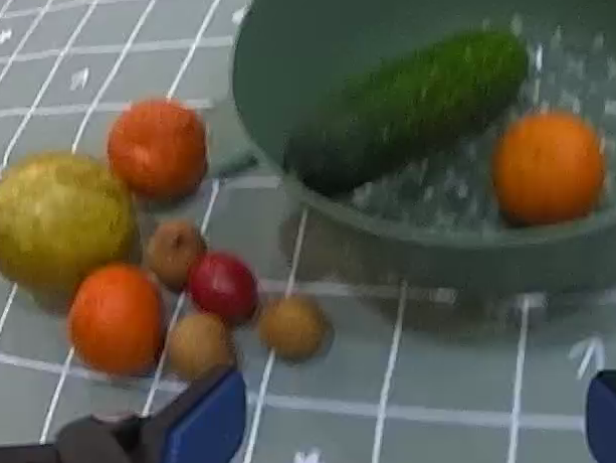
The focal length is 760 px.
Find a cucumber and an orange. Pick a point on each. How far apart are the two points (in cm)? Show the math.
Cucumber: at (436, 96), depth ~ 26.7 cm
Orange: at (548, 173), depth ~ 27.5 cm
Difference in the image plane ~ 4.9 cm
Depth difference = 27.5 - 26.7 = 0.8 cm
Distance = sqrt(difference in the image plane**2 + depth difference**2) = sqrt(4.9**2 + 0.8**2) = 5.0 cm
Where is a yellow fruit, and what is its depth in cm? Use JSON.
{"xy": [56, 218], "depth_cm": 27.5}
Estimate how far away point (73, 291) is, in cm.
29.0
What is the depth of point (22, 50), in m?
0.439
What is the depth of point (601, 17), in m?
0.340
